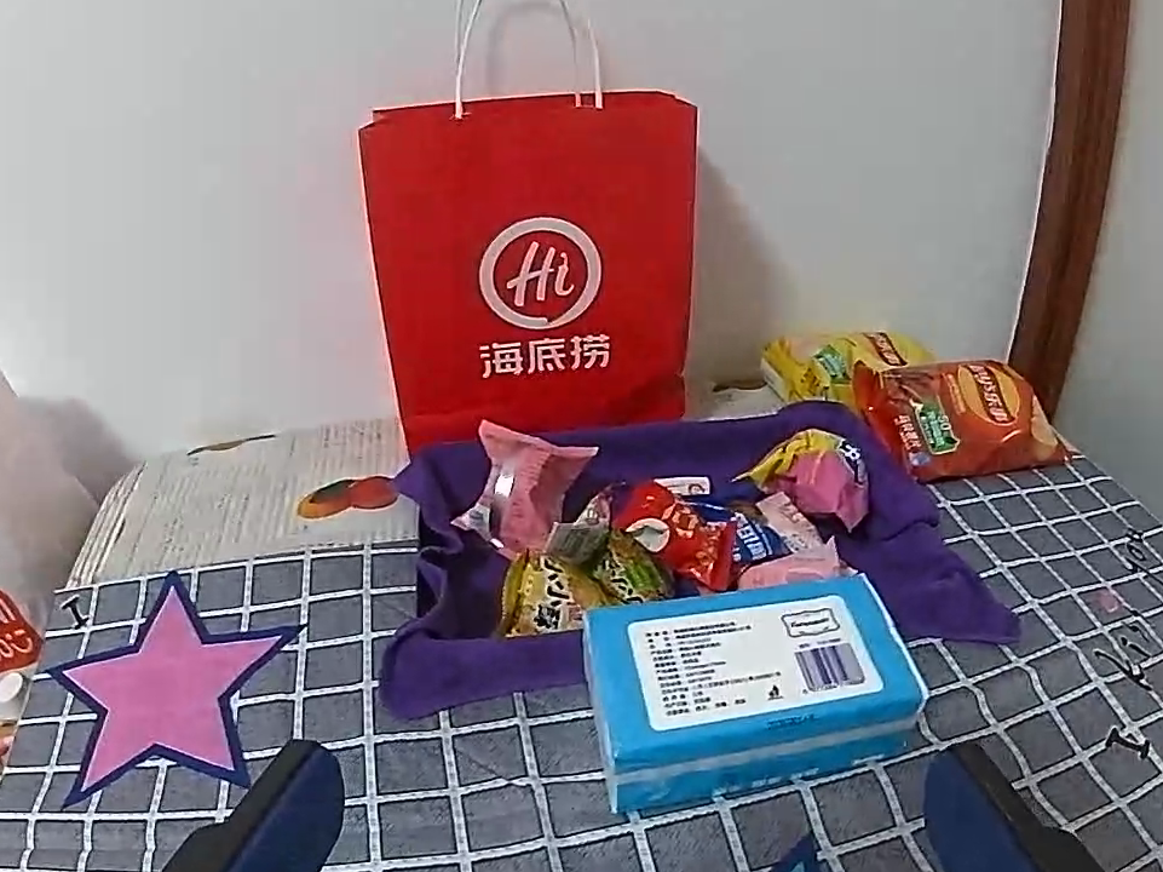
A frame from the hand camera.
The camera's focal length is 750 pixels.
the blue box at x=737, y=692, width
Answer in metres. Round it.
approx. 0.10 m
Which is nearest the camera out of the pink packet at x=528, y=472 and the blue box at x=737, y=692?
the blue box
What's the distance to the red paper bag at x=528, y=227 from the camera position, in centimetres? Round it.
approx. 47 cm
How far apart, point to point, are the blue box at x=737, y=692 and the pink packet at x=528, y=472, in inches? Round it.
approx. 8 in
